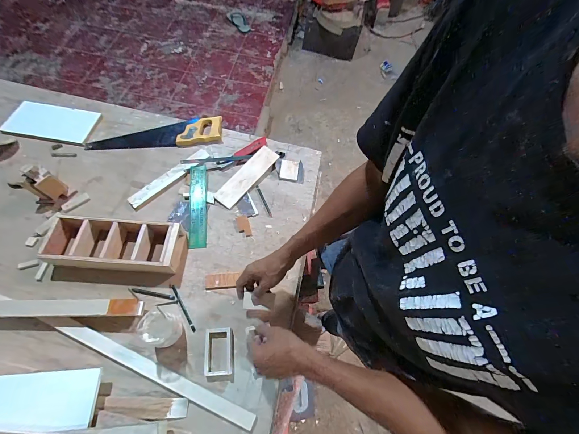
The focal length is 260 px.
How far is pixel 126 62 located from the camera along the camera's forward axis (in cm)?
194.7

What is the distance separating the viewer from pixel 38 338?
55.7cm

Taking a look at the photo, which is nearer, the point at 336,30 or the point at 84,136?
the point at 84,136

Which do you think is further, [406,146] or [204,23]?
[204,23]

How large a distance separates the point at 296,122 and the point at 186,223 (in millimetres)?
1345

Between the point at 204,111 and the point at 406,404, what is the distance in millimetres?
1848

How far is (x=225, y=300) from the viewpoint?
2.040 feet

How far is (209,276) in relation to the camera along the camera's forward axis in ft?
2.10

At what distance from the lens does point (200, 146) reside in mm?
829

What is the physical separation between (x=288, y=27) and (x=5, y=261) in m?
2.45

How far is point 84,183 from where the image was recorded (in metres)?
0.74

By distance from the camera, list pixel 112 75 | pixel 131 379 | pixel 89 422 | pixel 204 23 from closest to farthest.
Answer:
pixel 89 422, pixel 131 379, pixel 112 75, pixel 204 23

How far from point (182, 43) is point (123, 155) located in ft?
5.83

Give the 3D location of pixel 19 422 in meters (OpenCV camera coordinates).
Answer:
(-0.459, 0.349, 0.438)

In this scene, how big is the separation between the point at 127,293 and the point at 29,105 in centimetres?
77.3

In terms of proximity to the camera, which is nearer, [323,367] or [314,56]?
[323,367]

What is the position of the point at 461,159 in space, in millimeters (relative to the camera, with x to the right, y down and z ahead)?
(146, -49, 220)

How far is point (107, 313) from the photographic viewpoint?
21.48 inches

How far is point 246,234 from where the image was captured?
2.315ft

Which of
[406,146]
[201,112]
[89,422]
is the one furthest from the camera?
[201,112]

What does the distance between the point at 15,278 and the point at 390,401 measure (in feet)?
2.73

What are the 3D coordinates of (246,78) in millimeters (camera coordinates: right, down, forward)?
(-311, -1001, 1867)

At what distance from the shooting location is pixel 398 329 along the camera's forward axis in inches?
11.86
